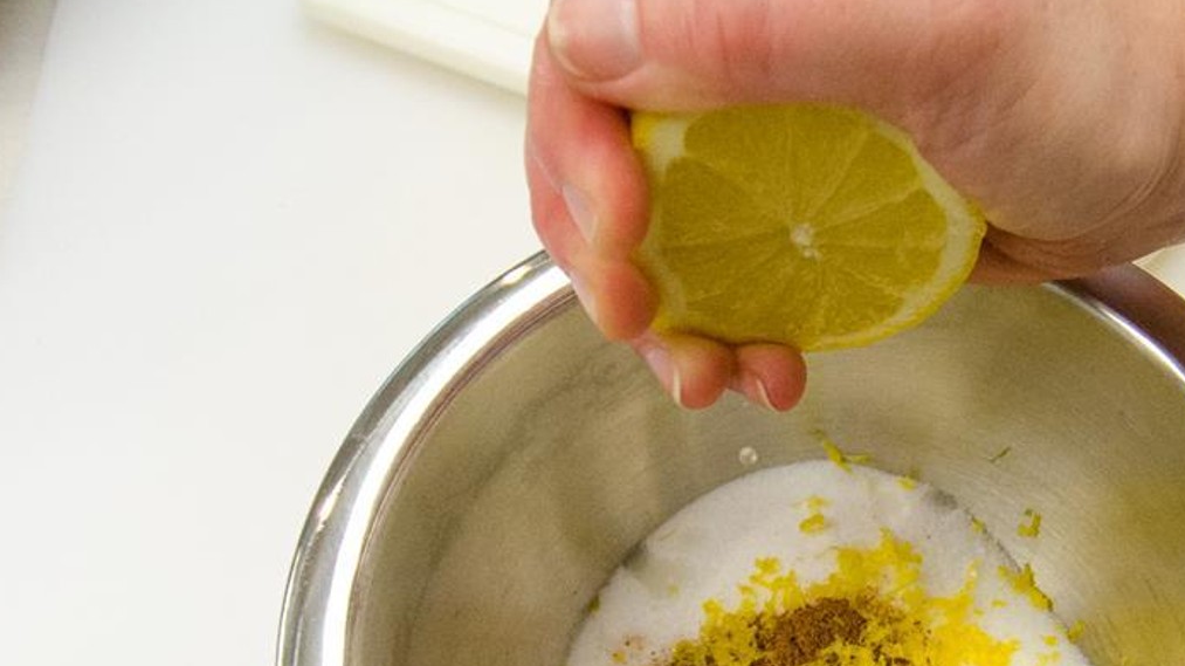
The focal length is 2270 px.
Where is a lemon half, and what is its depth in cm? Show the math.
Position in the image: (798, 227)
Edges: (653, 204), (976, 253)
Size in the image = sqrt((976 - 653)^2 + (253 - 204)^2) = 327 px
Physical size ≈ 6.0 cm
Depth = focal length * physical size / size in the image = 2270 * 6.0 / 327 = 41.7 cm
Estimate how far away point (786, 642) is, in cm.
48.7
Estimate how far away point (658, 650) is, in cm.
49.6
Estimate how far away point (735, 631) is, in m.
0.491
